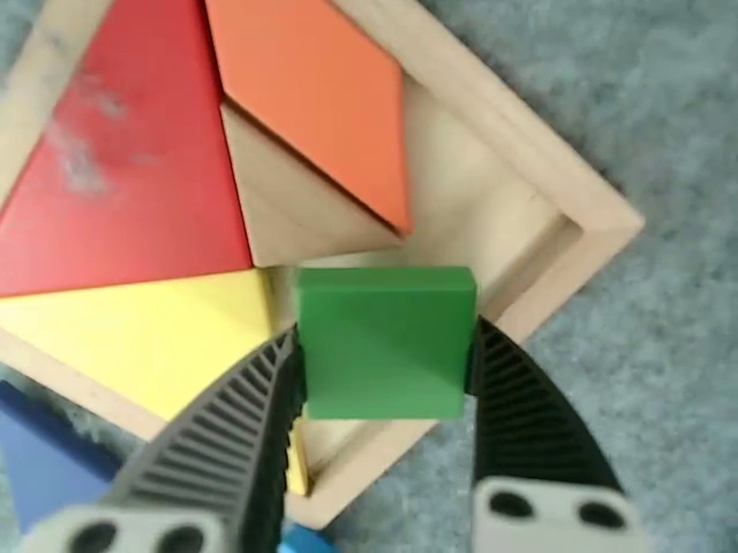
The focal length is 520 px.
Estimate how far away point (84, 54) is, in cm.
10.1
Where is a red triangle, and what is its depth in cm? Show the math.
Location: (128, 160)
Endpoints: (98, 30), (126, 283)
Size in pixels = sqrt((126 - 98)^2 + (283 - 30)^2) = 255 px
Real size: about 5.3 cm
Depth = focal length * real size / size in pixels = 520 * 5.3 / 255 = 10.8 cm
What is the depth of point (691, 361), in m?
0.140
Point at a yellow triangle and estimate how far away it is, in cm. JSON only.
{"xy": [150, 341], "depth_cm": 12.6}
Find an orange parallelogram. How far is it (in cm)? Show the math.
Location: (317, 92)
Endpoints: (285, 143), (369, 39)
Size in pixels = sqrt((369 - 285)^2 + (143 - 39)^2) = 134 px
Real size: about 2.6 cm
Depth = focal length * real size / size in pixels = 520 * 2.6 / 134 = 10.1 cm
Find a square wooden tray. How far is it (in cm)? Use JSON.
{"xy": [543, 174], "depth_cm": 11.5}
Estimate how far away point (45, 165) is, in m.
0.109
